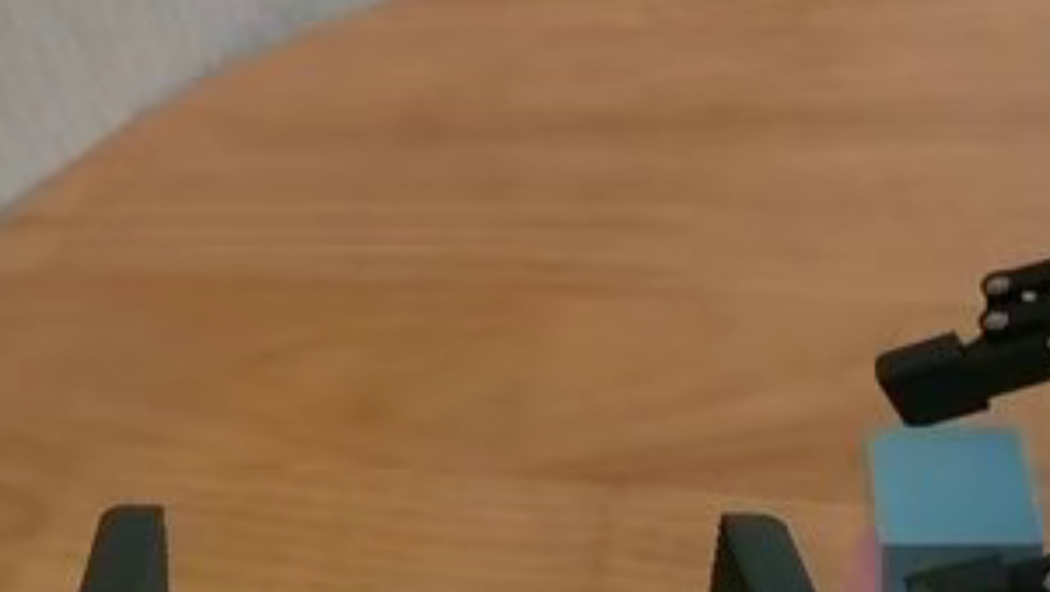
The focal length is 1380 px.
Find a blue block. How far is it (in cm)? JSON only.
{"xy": [950, 488], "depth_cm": 27.4}
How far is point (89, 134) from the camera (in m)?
0.57
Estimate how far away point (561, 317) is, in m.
0.43
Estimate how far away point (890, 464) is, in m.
0.28
